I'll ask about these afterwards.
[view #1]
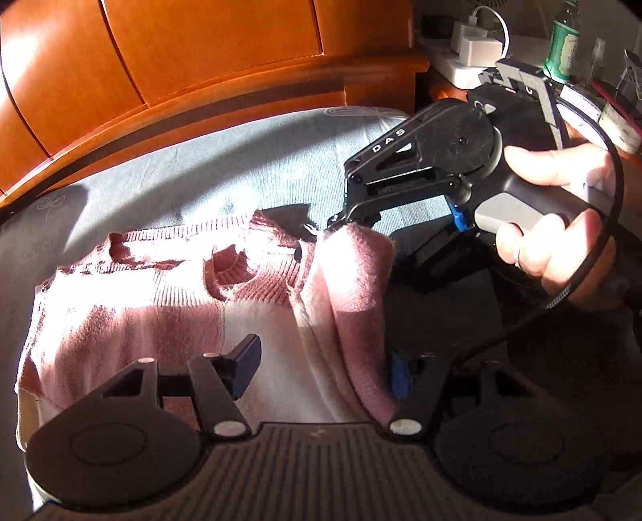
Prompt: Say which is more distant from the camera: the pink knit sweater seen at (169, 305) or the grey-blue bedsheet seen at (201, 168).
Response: The grey-blue bedsheet is the more distant one.

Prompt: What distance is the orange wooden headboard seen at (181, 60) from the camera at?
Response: The depth is 27.8 centimeters.

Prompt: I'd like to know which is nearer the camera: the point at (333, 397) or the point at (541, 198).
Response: The point at (541, 198) is closer to the camera.

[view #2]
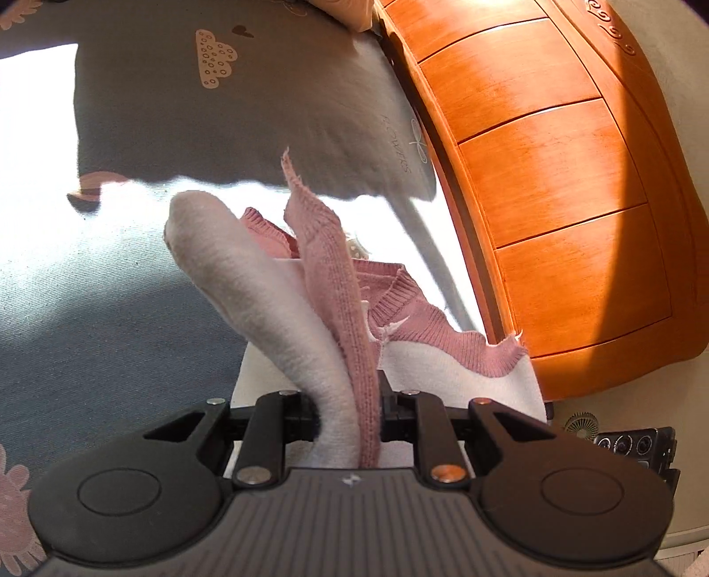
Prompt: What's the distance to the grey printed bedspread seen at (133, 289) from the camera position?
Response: 23.2 centimeters or so.

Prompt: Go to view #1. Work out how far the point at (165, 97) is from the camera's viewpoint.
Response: I'd say 31.3 centimeters.

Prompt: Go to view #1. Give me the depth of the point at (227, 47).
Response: Around 27.6 centimeters.

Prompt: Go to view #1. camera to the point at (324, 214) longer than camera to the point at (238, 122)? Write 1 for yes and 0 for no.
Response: 0

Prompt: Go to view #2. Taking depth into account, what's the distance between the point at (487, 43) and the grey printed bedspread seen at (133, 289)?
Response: Roughly 85.8 centimeters.

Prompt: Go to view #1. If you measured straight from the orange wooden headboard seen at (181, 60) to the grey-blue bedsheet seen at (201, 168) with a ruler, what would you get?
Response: Best guess: 15.2 centimeters.

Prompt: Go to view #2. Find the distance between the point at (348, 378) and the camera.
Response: Roughly 10.5 centimeters from the viewpoint.

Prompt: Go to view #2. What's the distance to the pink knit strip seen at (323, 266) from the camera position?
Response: The camera is 11.0 centimeters from the pink knit strip seen at (323, 266).

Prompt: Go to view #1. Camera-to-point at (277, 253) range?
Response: Roughly 23.8 centimeters from the viewpoint.

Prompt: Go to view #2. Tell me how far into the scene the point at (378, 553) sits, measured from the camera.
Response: Approximately 4.0 centimeters.

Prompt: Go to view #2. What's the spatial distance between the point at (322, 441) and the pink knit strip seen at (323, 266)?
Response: 5.7 centimeters or so.

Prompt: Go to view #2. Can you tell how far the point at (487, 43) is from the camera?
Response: That's 56.5 centimeters.

